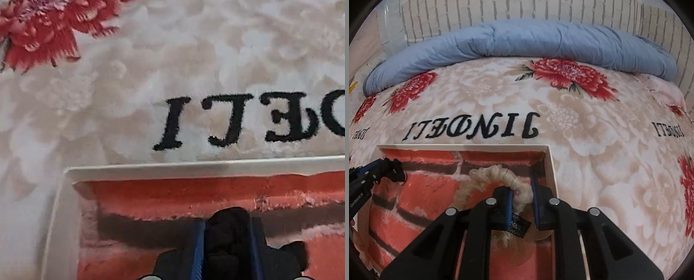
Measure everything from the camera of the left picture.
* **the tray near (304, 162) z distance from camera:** 15.0 cm
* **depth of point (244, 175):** 15.3 cm
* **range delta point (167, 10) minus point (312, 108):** 11.2 cm
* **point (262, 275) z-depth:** 7.7 cm
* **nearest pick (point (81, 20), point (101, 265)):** point (101, 265)
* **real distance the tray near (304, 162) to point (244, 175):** 3.3 cm
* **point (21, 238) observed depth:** 16.5 cm
